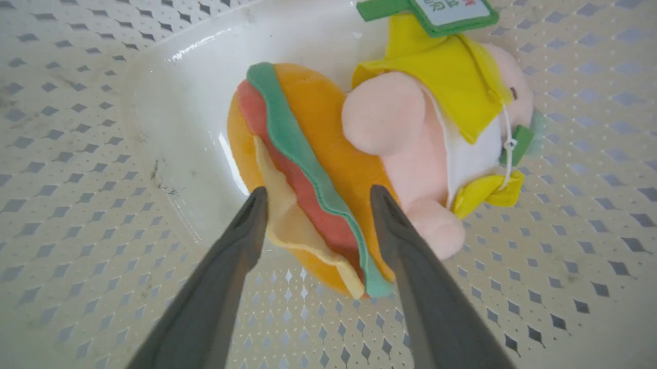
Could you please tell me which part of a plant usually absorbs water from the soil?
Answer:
The roots
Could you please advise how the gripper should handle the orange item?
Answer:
Grip it gently around its middle.
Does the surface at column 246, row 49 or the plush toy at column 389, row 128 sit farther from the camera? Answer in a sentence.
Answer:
That would be the surface at column 246, row 49.
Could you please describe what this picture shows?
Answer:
A gripper's two dark fingers reach down into a white perforated basket holding a soft sandwich-like toy and a pink plush toy with yellow parts.
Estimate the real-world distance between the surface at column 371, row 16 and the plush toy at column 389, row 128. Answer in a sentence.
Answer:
My estimate is 6.4 cm.
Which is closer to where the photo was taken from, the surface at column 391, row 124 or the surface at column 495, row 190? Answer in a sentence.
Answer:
The surface at column 391, row 124 is closer to the camera.
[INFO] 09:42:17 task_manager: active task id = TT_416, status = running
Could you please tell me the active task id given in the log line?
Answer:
TT_416
